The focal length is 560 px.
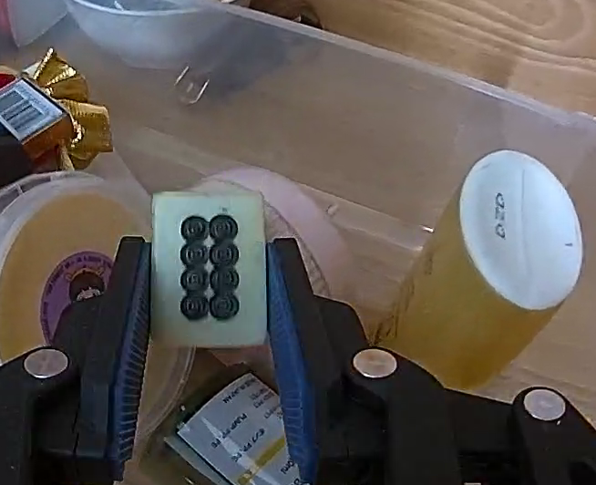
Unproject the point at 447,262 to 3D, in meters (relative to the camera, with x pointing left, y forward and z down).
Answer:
(-0.028, 0.103, 0.004)

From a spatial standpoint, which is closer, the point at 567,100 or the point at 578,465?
the point at 578,465

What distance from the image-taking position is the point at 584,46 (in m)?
0.26

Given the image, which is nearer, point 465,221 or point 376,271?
point 465,221

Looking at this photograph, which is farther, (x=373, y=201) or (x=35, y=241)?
(x=373, y=201)

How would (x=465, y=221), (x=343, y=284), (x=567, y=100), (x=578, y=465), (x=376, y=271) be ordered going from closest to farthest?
(x=578, y=465)
(x=465, y=221)
(x=343, y=284)
(x=376, y=271)
(x=567, y=100)

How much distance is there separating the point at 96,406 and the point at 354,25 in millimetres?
269

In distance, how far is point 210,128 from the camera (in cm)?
23.9

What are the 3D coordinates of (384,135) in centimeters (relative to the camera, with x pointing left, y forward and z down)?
(-3.2, 20.4, -3.8)

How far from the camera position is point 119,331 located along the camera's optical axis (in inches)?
3.50

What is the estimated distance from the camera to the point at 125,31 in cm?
21.4

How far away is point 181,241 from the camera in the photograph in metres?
0.12

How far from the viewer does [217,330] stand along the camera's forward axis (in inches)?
4.46

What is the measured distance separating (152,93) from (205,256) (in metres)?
0.15

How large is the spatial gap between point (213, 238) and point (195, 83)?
124 millimetres

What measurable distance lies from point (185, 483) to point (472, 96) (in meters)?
0.14

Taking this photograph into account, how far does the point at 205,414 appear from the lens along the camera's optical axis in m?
0.13

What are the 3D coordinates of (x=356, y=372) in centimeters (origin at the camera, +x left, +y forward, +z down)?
(-0.9, 8.4, 2.0)

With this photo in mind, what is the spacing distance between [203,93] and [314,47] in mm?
62

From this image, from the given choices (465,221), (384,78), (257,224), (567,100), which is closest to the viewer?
(465,221)

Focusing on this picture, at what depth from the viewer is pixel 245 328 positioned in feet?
0.38

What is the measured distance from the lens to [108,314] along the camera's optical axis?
93mm
